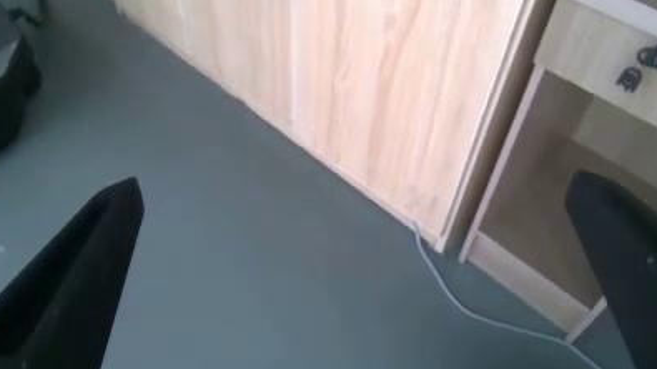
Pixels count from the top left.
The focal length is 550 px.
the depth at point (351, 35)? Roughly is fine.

The depth is 1.01 m.

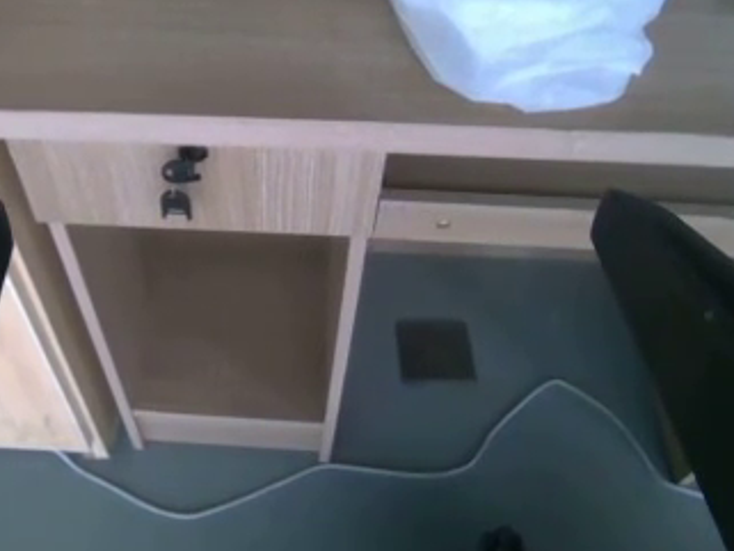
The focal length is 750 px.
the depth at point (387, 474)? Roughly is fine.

The depth is 1.10 m.

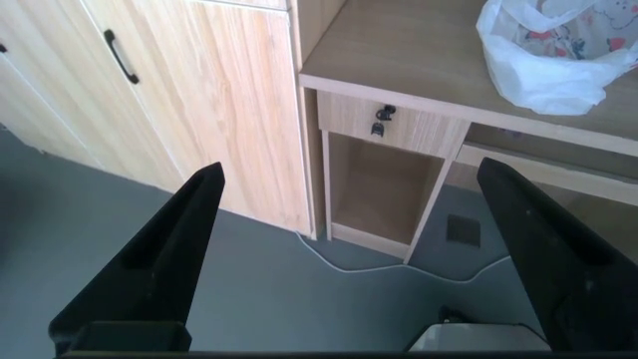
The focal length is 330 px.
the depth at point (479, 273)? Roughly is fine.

The depth is 1.08 m.

